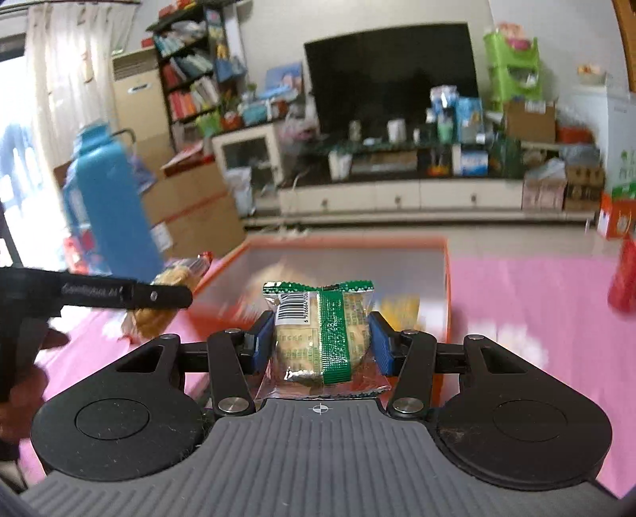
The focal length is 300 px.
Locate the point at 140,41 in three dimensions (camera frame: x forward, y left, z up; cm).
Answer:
(179.3, 167.7, 191.4)

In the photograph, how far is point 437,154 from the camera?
1500 mm

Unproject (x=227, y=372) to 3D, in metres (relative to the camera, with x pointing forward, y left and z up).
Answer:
(0.072, 0.026, -0.032)

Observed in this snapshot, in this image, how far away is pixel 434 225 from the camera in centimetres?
157.2

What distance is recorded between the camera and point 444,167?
58.51 inches

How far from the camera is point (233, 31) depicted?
1827 millimetres

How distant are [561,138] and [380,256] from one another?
161.1 centimetres

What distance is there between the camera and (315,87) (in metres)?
1.699

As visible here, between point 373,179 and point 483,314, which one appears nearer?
point 483,314

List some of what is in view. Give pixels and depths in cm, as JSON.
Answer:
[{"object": "green-striped cookie packet", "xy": [324, 338], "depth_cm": 12.0}]

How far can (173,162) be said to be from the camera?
1.815m

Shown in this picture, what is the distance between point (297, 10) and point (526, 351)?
2440 millimetres

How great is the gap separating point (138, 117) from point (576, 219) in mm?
3222

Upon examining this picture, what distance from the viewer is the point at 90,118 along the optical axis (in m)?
1.666

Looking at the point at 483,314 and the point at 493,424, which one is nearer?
the point at 493,424

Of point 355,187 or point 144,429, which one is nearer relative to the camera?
point 144,429

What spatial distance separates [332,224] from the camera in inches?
69.88

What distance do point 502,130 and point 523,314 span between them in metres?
1.519
